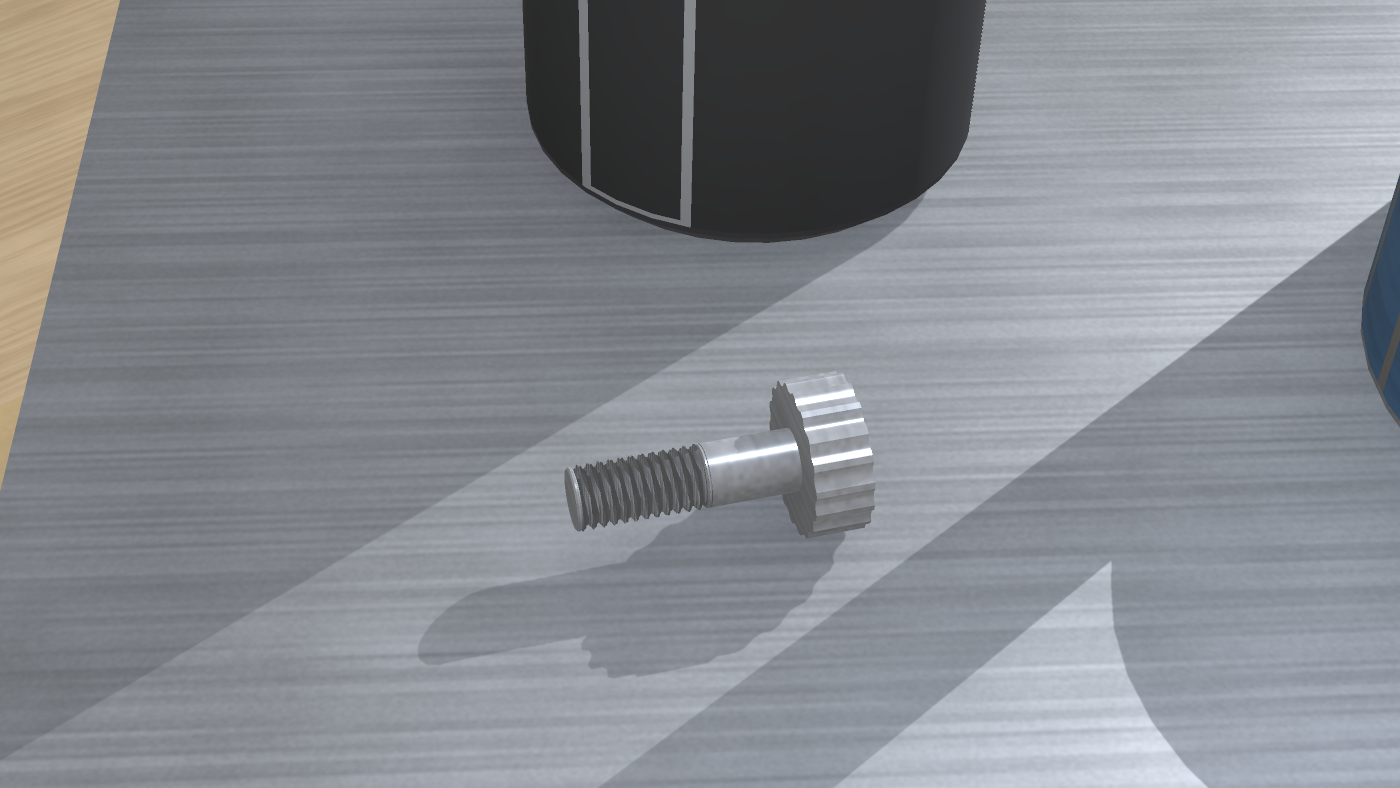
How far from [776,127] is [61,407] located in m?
0.099

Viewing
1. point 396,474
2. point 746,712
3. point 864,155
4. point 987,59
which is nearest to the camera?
point 746,712

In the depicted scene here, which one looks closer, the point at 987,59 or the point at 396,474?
the point at 396,474

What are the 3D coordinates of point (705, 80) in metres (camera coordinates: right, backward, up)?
(0.001, -0.280, 0.041)

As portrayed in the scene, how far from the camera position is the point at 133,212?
305 millimetres

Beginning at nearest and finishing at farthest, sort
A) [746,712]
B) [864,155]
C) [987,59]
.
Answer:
[746,712], [864,155], [987,59]

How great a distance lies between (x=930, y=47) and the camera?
0.287 metres

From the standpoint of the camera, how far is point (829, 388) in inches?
10.00

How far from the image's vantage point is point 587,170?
0.988 feet

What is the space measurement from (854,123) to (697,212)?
25mm

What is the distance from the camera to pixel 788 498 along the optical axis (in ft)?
0.866

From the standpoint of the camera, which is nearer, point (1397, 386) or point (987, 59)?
point (1397, 386)

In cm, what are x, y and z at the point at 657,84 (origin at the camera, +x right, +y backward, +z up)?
(-0.6, -28.3, 4.1)

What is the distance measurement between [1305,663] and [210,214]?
0.527 ft

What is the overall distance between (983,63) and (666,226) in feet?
0.222

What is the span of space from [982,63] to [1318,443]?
91 mm

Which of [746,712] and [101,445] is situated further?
[101,445]

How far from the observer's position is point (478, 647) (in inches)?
9.80

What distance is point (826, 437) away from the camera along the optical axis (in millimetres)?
250

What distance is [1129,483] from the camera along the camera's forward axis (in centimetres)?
27.0

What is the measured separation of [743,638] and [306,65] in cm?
13.1

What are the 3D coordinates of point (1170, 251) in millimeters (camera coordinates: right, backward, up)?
(66, -304, 20)

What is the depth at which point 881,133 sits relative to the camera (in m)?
0.291
